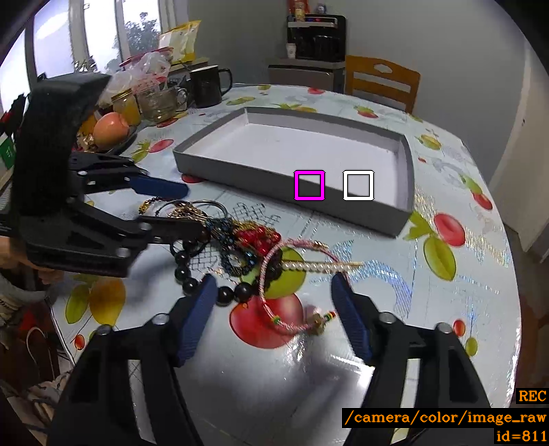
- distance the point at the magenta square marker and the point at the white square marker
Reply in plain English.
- Straight line: 8.5 cm.
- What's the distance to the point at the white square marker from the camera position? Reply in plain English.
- 23.5 cm, roughly.
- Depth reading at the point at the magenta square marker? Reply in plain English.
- Estimated at 18.8 cm.
